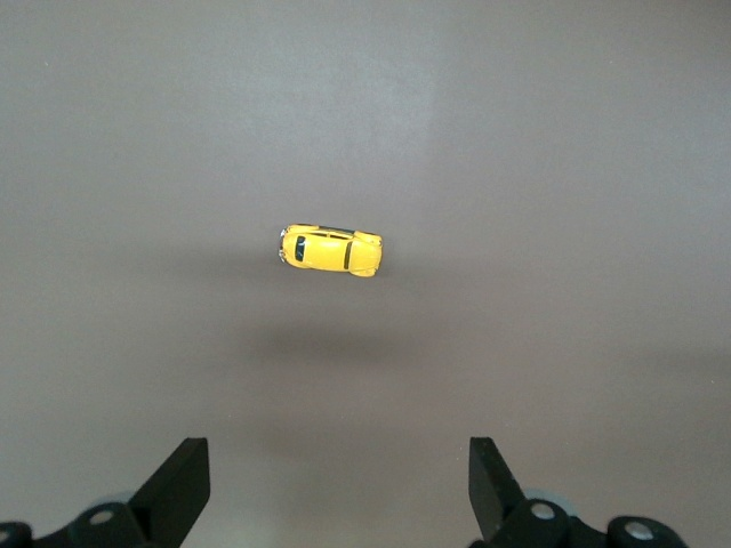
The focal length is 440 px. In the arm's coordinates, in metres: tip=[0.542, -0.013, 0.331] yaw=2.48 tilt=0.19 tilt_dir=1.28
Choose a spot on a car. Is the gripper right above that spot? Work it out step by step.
Car: pixel (329, 250)
Going straight down, the gripper lands at: (338, 262)
Error right in the image ≈ -0.008 m
Error up in the image ≈ 0.012 m
Image right, in the arm's axes = (cos(yaw), sin(yaw)) = (cos(2.48), sin(2.48)) = (-0.789, 0.614)
Image up, in the arm's axes = (-sin(yaw), cos(yaw)) = (-0.614, -0.789)
Move = error right · image right + error up · image up = -0.008 · (-0.789, 0.614) + 0.012 · (-0.614, -0.789) = (-0.001, -0.014) m
Goal = tip + move = (0.542, -0.013) + (-0.001, -0.014) = (0.541, -0.027) m
Distance to move = √((-0.001)² + (-0.014)²) = 0.014 m
Lined up (within 0.02 m)? 0.014 < 0.02, so yes
